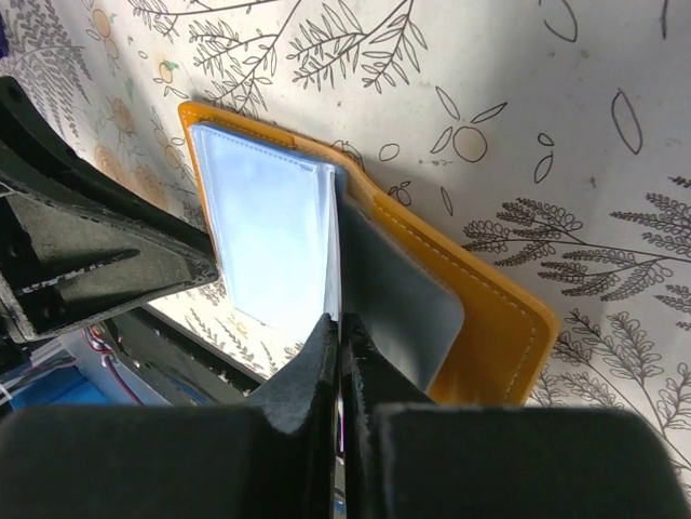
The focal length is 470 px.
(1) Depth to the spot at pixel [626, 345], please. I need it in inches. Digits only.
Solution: 4.6
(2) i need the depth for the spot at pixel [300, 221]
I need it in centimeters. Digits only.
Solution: 16.8
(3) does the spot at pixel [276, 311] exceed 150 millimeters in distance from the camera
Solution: yep
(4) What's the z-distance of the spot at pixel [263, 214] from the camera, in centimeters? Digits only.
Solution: 17.9
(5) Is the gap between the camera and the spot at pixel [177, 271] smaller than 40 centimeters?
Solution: yep
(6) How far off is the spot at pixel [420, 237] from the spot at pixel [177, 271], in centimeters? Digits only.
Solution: 12.3
